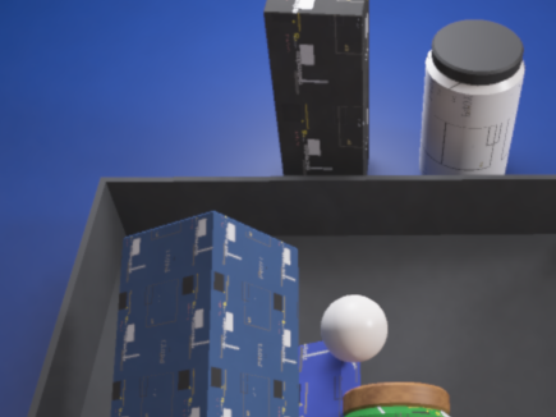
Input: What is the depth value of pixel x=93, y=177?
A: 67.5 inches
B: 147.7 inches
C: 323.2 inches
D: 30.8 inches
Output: D
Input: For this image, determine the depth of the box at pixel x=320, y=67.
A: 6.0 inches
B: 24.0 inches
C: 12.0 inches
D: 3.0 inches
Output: B
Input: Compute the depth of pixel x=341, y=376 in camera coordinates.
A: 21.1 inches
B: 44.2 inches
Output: A
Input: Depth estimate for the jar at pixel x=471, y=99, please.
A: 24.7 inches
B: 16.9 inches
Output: A
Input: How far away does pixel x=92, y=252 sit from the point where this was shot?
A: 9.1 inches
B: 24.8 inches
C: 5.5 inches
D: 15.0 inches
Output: B
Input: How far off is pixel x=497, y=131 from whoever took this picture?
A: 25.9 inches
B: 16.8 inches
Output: A
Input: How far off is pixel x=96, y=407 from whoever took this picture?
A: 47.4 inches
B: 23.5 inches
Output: B
